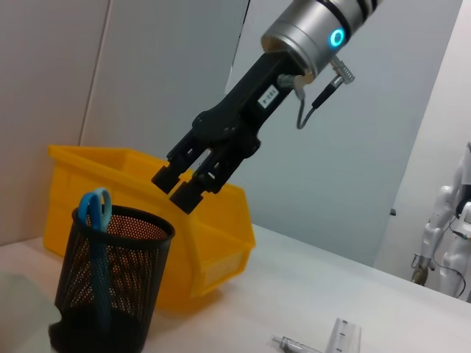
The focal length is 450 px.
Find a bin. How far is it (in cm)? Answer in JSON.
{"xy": [213, 242], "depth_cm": 55.4}
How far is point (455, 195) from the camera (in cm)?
208.5
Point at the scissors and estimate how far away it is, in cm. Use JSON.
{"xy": [90, 206], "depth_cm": 35.8}
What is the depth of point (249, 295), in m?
0.548
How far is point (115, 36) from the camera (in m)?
0.562
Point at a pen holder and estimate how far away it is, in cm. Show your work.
Position in the image: (133, 248)
Endpoints: (61, 273), (157, 293)
Apparent size = sqrt((157 - 61)**2 + (293 - 273)**2) = 98 px
Physical size ~ 7.6 cm
Depth = focal length * physical size / apparent size = 450 * 7.6 / 98 = 34.9 cm
